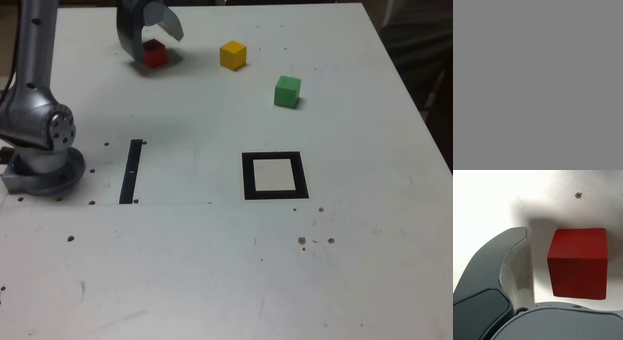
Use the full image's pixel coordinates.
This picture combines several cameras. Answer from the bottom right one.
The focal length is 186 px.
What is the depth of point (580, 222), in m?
0.15
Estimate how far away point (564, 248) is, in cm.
12.9
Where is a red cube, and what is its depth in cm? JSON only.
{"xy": [578, 263], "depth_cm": 11.9}
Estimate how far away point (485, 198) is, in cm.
16.0
